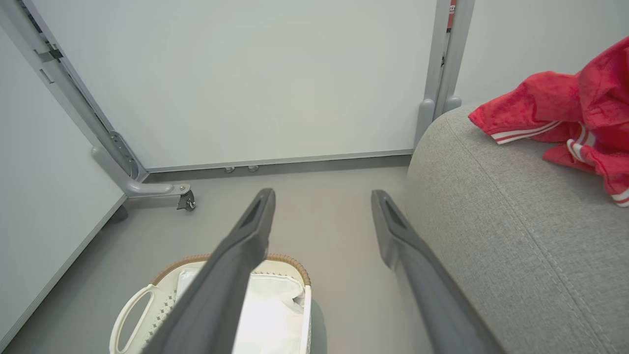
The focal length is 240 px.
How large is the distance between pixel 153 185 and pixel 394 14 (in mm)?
823

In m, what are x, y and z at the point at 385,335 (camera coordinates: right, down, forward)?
(0.133, 0.296, 0.443)

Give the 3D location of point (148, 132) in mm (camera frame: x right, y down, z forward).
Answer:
(-527, -141, 759)

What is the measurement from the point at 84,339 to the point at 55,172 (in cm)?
39.6

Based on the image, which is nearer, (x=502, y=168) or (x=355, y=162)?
(x=502, y=168)

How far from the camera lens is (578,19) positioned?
0.50m

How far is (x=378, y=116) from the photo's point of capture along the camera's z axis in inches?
26.99

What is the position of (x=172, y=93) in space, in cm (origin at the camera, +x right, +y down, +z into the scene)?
(-40.0, -23.3, 67.2)

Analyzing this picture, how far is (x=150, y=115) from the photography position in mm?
721

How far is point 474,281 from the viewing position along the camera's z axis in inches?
9.80

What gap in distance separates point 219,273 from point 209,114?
2.398 ft

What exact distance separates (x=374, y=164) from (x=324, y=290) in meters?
0.46

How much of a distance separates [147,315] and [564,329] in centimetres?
54.7

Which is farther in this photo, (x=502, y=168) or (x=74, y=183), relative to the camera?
(x=74, y=183)

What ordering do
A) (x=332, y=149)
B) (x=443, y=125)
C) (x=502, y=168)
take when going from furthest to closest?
(x=332, y=149) → (x=443, y=125) → (x=502, y=168)

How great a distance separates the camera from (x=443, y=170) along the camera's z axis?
1.120ft

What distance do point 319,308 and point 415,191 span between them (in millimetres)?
306

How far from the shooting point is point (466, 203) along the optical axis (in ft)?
0.94

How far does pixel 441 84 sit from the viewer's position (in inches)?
24.53

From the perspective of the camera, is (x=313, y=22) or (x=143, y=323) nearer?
(x=143, y=323)

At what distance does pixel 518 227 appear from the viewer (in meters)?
0.22

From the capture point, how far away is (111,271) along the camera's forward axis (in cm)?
63.8

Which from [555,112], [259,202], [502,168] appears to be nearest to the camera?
[259,202]
